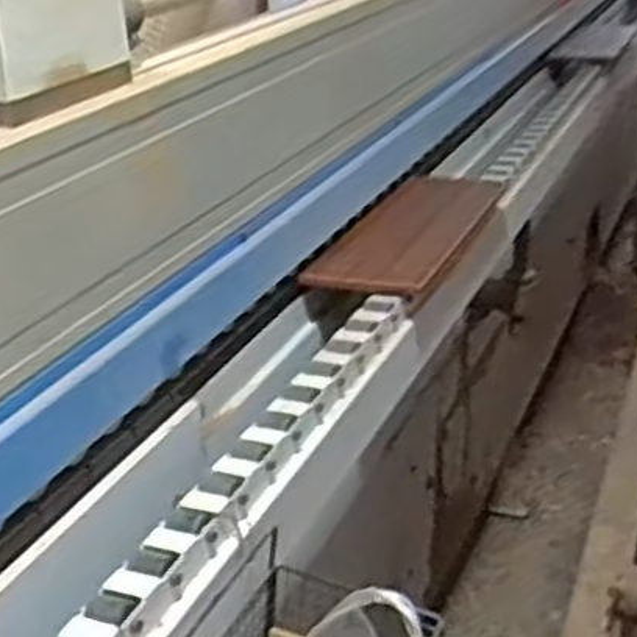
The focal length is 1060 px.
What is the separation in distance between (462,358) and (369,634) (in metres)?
1.16

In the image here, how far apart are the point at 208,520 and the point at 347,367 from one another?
279 mm

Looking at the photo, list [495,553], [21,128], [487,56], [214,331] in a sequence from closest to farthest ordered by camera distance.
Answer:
[21,128] → [214,331] → [487,56] → [495,553]

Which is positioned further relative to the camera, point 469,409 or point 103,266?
point 469,409

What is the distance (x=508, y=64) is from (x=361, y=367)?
4.290 feet

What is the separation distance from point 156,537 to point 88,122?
298 millimetres

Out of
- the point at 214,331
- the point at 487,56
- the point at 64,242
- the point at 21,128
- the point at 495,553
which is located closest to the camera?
the point at 21,128

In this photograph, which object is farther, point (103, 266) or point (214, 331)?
point (214, 331)

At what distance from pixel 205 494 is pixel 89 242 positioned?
0.726 ft

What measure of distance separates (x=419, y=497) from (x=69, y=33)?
116.6 centimetres

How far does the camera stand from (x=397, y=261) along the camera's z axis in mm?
1137

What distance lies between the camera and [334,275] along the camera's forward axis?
110.8cm

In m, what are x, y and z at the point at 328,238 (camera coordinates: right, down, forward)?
(0.010, -0.088, 1.204)

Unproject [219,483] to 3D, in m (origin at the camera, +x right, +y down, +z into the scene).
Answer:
(-0.070, 0.116, 0.741)

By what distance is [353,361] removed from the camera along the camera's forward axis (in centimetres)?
95.4

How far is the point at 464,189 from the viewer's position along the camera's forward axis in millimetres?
1373

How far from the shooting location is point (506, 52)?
2065 millimetres

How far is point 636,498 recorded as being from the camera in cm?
132.8

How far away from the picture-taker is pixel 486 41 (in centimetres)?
188.6

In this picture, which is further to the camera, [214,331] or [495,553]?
[495,553]

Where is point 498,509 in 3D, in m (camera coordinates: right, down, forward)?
(0.411, 0.440, 2.445)

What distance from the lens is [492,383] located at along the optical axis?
2.12 meters

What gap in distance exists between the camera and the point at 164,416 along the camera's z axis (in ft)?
2.80
